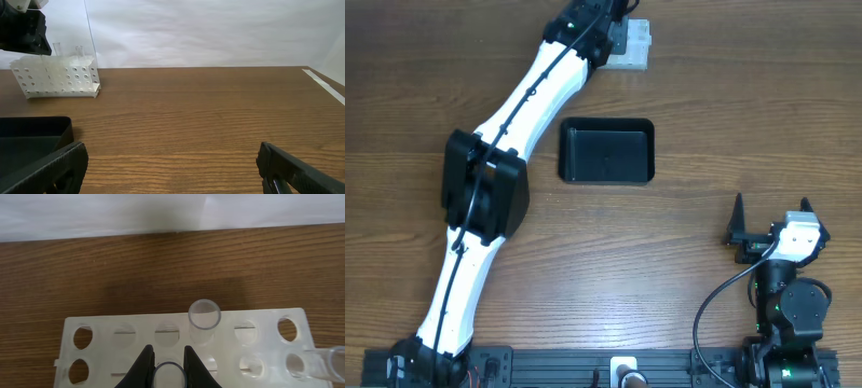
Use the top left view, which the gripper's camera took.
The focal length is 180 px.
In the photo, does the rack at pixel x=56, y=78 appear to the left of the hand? Yes
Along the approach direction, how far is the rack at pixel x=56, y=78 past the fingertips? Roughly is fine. 293 millimeters along the approach axis.
